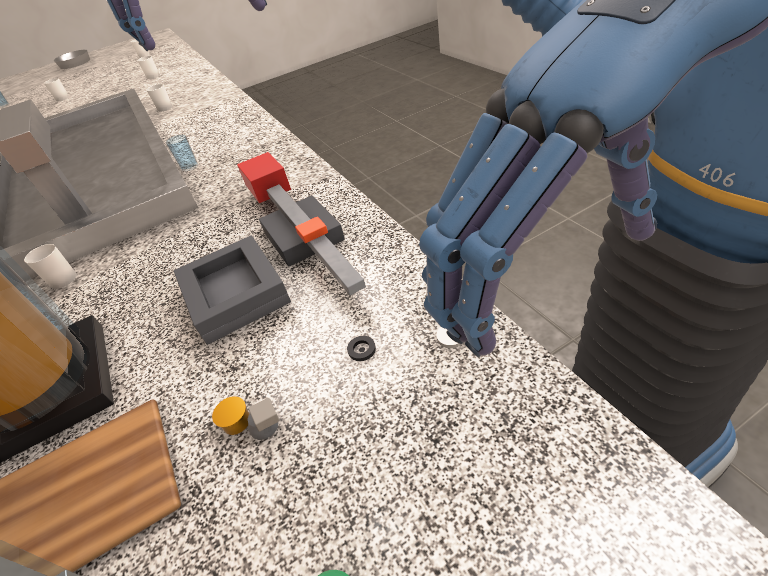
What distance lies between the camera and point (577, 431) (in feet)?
2.35

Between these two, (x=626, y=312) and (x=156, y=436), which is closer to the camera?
(x=156, y=436)

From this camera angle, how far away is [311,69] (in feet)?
16.30

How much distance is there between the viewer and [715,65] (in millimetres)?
713

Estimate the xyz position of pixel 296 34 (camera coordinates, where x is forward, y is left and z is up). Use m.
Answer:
(4.838, 0.928, 2.688)

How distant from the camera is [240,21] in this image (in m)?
4.51

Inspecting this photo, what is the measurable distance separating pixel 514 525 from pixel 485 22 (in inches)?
168.85

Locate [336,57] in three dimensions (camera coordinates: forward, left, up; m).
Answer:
(5.127, 0.534, 2.590)

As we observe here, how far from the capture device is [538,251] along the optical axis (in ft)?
7.71

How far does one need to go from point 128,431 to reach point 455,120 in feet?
10.85

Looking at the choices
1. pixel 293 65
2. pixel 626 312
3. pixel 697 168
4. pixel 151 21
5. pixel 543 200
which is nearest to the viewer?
pixel 543 200

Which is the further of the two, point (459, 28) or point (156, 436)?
point (459, 28)

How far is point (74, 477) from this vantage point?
30.62 inches

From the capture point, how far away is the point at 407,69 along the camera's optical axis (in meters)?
4.51

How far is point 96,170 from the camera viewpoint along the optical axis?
1706 millimetres

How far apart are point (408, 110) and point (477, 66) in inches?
39.41

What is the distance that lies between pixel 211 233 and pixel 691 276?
1.14 metres

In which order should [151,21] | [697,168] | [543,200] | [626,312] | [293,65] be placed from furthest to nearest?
[293,65] > [151,21] > [626,312] > [697,168] > [543,200]

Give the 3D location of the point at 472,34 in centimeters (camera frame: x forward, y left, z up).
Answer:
(415.8, -80.6, 231.0)

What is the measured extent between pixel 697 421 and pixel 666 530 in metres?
0.57

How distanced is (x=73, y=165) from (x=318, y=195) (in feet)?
3.69

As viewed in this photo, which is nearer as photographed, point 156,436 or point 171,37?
point 156,436

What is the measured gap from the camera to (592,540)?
1.992 ft
